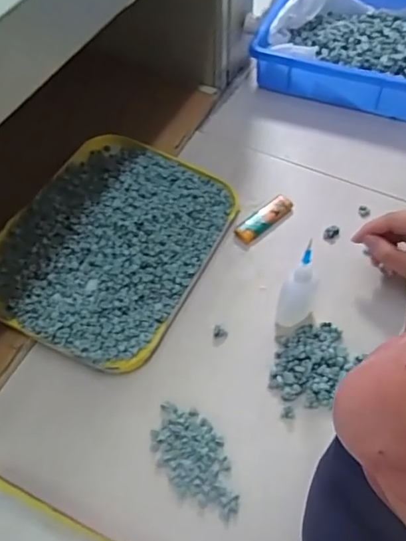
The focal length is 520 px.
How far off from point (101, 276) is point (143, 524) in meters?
0.244

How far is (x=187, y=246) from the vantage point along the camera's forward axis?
22.40 inches

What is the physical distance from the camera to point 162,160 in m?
0.643

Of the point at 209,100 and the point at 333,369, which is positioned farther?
the point at 209,100

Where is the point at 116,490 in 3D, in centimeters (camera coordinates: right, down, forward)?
(-7.2, 18.4, 42.3)

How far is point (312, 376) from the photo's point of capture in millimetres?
477

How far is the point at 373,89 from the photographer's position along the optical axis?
0.680 meters

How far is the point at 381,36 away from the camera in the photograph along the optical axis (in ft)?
2.563

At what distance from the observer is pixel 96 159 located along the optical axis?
0.630 m

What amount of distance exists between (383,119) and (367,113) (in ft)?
0.079

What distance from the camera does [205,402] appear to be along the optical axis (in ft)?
1.544

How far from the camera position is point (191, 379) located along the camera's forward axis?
0.483 m

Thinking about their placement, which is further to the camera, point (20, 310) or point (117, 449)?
point (20, 310)

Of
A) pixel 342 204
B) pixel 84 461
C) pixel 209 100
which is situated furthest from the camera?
pixel 209 100

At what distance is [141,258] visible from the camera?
545 millimetres

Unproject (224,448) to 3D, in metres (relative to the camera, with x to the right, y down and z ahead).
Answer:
(0.019, 0.156, 0.444)

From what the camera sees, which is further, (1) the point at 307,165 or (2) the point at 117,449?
(1) the point at 307,165

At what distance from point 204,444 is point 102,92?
0.461 metres

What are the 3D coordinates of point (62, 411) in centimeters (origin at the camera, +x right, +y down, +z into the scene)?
(-12.8, 12.9, 46.4)

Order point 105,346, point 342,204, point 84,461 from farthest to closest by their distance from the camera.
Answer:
point 342,204 > point 105,346 > point 84,461

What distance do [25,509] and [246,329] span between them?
10.10 inches

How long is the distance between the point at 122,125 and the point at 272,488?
1.698ft

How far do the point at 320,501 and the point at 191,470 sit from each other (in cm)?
14.9
